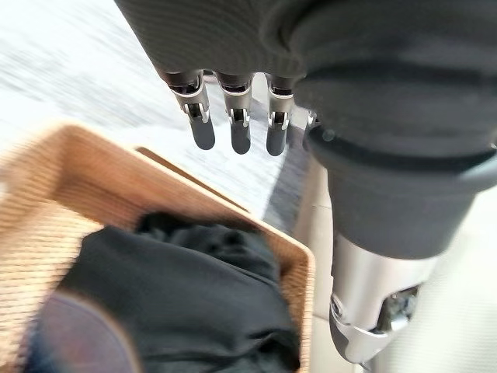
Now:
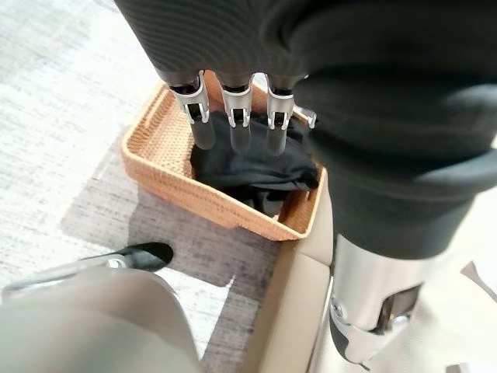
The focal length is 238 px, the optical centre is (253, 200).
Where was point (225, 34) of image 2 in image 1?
on the gripper
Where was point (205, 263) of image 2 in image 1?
out of view
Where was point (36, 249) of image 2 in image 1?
out of view
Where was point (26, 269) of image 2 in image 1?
out of view
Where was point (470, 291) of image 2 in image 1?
out of view
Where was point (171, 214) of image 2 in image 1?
out of view
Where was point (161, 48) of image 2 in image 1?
on the gripper
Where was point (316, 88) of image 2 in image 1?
on the gripper
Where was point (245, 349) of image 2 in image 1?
out of view
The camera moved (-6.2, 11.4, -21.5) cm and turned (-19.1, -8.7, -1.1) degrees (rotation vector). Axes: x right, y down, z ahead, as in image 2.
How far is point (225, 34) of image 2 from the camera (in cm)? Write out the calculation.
In image 1: it moves with the camera, so can't triangulate
Estimated depth ≈ 6.4 cm
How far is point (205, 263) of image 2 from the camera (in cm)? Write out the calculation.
In image 1: out of view, so can't triangulate
Estimated depth ≈ 59.6 cm
